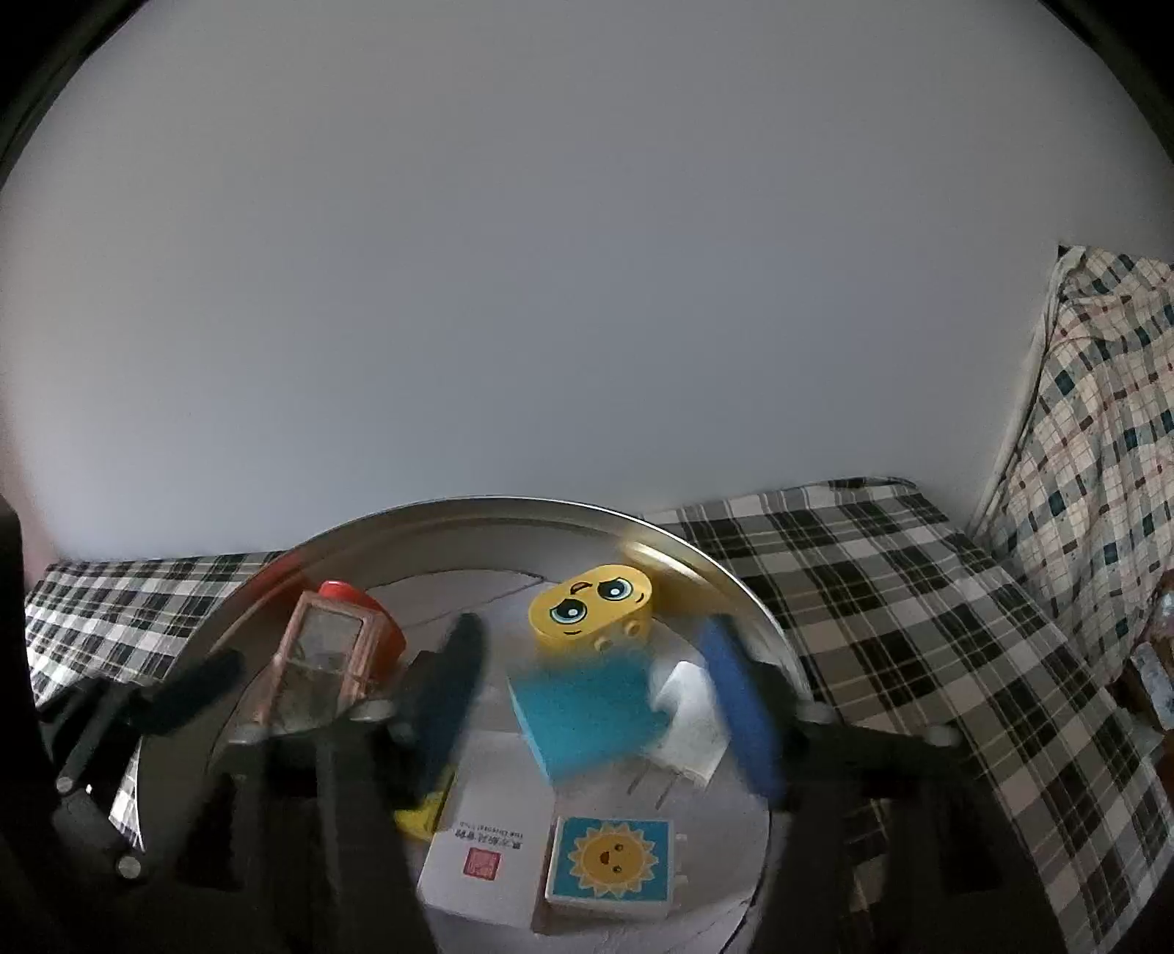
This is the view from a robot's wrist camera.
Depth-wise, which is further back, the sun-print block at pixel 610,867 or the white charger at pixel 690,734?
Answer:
That's the white charger.
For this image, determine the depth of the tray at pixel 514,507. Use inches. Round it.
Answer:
That's 9 in.
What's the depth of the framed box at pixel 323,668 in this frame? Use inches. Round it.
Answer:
Maybe 5 in.
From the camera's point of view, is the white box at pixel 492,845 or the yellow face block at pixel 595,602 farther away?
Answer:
The yellow face block is further away.
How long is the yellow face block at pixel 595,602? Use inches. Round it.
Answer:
2 in or so.
